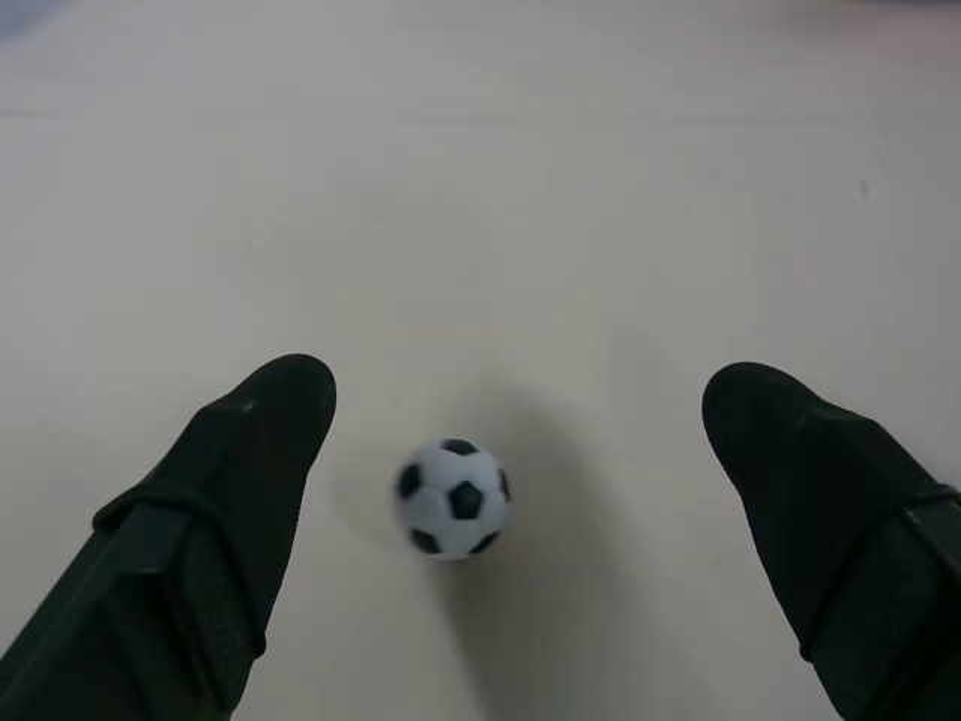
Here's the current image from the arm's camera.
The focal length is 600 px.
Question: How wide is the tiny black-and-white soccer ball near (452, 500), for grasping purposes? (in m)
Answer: roughly 0.021 m

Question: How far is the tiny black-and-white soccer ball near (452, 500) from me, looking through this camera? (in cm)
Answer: roughly 11.0 cm

